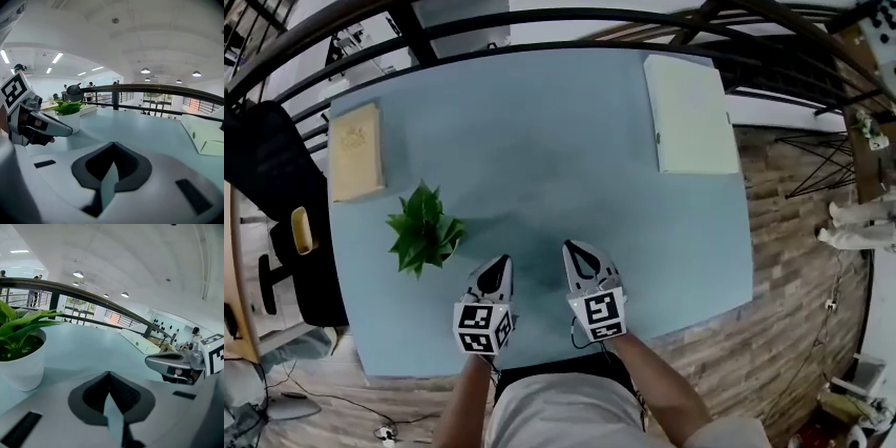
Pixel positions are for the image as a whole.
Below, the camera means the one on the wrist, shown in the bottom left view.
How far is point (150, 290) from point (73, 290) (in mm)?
5214

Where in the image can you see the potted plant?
[15, 358]

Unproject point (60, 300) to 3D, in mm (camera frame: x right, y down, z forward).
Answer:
(-4655, -3222, 5240)

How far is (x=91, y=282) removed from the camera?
5.18m

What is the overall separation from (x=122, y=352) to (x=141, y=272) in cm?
450.9

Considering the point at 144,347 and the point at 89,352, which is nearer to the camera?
the point at 89,352

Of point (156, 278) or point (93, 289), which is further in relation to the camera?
point (93, 289)

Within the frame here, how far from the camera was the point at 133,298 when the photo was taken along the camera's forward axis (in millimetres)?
4947

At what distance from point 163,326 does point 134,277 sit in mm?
3945

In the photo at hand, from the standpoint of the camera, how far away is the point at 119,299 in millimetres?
5905

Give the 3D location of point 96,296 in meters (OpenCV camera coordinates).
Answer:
(-0.125, -0.339, 0.564)

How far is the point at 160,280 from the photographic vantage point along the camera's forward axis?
2887mm

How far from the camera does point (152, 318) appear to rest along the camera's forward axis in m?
5.56

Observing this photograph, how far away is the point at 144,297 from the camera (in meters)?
4.30

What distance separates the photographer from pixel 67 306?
611.3cm

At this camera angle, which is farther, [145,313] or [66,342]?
[145,313]

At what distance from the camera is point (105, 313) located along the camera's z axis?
785.2 centimetres

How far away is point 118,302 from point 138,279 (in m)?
2.88
